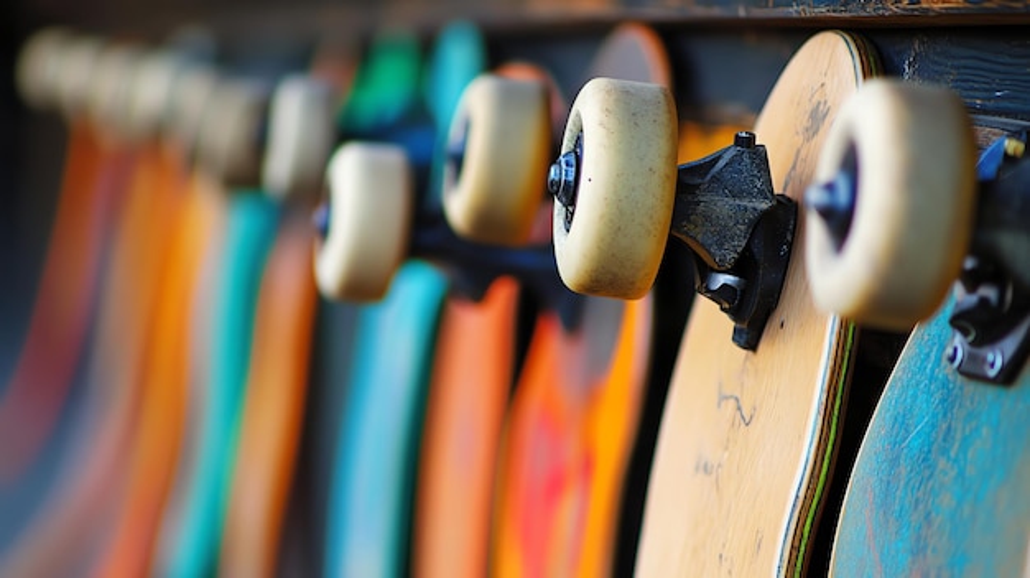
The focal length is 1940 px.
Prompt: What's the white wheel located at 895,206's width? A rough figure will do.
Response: 3 centimetres

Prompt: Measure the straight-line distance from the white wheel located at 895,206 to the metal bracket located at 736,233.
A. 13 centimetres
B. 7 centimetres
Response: A

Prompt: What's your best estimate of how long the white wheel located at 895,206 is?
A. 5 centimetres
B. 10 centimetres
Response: A

